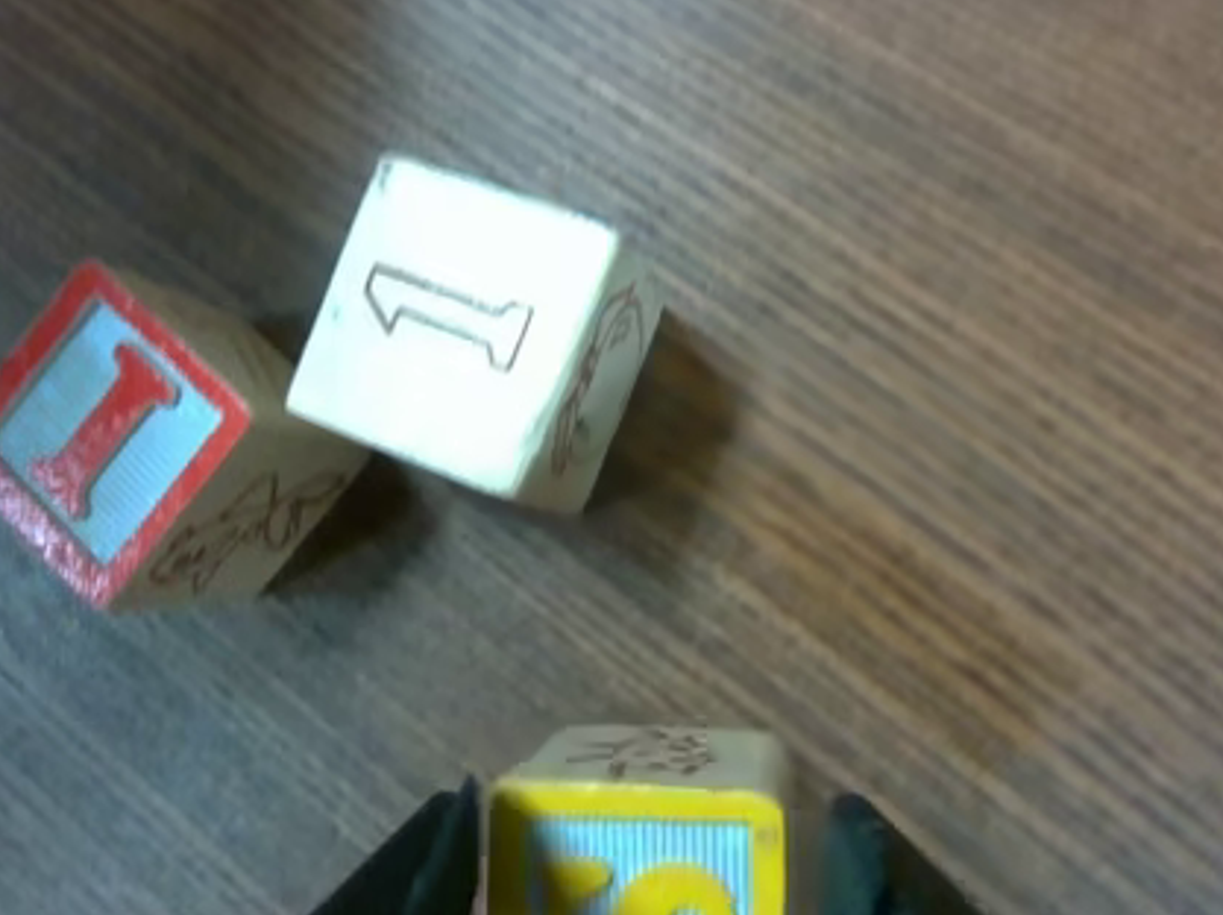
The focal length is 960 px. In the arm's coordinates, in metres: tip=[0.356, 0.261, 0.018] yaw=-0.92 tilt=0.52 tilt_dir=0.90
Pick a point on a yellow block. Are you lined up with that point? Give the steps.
Yellow block: pixel (637, 857)
Where the gripper would land: (648, 839)
Offset right in the image: about 0.001 m
Offset up in the image: about 0.002 m
Image right, in the arm's axes = (cos(yaw), sin(yaw)) = (cos(-0.92), sin(-0.92)) = (0.606, -0.796)
Image up, in the arm's axes = (-sin(yaw), cos(yaw)) = (0.796, 0.606)
Move = offset right * image right + offset up * image up = 0.001 * (0.606, -0.796) + 0.002 * (0.796, 0.606) = (0.002, 0.000) m
Target = tip + move = (0.356, 0.261) + (0.002, 0.000) = (0.358, 0.261) m
Length of the move = sqrt(0.002^2 + 0.000^2) = 0.002 m
Lined up (within 0.02 m)? 0.002 < 0.02, so yes
